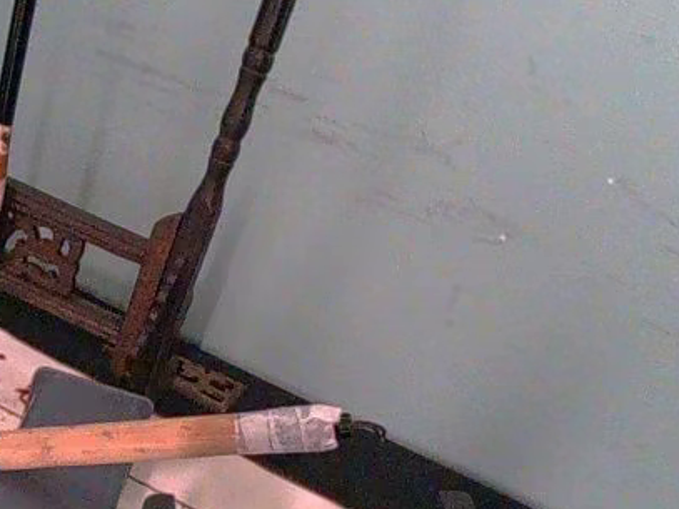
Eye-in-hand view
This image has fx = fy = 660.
* **the surface at [507, 207] depth value:** 15 inches.
* **nearer item, the surface at [171, 206] vs the surface at [267, 413]:** The surface at [267, 413].
* **the surface at [75, 59] depth:** 16 inches.
